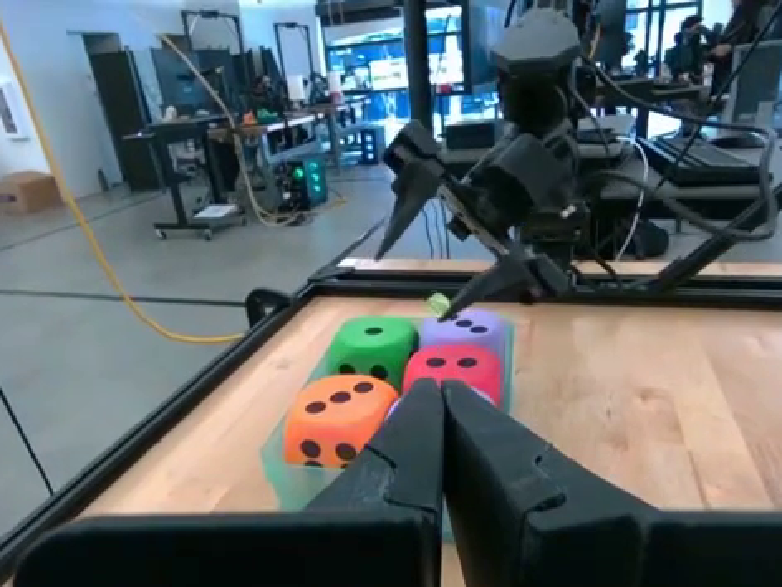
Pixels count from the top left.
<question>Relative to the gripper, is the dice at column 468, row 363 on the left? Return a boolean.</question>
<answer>False</answer>
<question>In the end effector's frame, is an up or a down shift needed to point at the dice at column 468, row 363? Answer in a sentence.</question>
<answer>For pointing at the dice at column 468, row 363, the required vertical shift in gripper coordinates is down.</answer>
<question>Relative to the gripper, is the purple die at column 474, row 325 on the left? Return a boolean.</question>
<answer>False</answer>
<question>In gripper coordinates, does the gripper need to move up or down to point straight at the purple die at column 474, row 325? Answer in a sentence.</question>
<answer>For pointing at the purple die at column 474, row 325, the required vertical shift in the gripper frame is down.</answer>
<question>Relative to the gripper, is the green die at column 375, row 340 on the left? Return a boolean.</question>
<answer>True</answer>
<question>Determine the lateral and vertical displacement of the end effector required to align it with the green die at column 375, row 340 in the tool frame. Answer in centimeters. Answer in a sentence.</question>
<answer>The in-plane displacement from the gripper axis to the green die at column 375, row 340 amounts to 2.5 centimeters left and 15.6 centimeters down.</answer>
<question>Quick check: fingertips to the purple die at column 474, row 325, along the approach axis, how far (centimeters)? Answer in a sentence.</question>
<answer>The fingertips would come level with the purple die at column 474, row 325 after a forward move of 39.3 centimeters.</answer>
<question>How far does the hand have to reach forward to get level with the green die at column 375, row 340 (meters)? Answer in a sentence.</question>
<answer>Along where the gripper points, the separation between its tips and the green die at column 375, row 340 is 0.382 meters.</answer>
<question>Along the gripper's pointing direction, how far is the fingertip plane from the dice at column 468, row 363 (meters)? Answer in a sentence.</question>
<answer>Moving straight along its axis, the tool tip reaches the level of the dice at column 468, row 363 after 0.320 meters.</answer>
